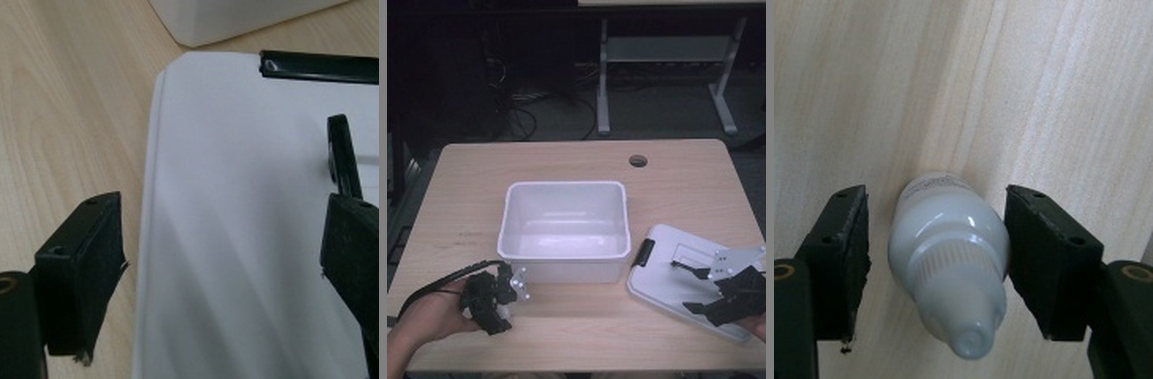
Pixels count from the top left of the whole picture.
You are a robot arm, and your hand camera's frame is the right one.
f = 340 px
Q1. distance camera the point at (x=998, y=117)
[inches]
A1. 5.2

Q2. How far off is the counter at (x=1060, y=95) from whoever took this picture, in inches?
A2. 5.2

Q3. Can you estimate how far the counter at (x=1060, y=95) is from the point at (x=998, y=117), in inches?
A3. 0.9

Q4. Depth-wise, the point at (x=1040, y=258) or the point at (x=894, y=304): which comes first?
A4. point at (x=1040, y=258)

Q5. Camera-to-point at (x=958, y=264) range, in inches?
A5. 2.5

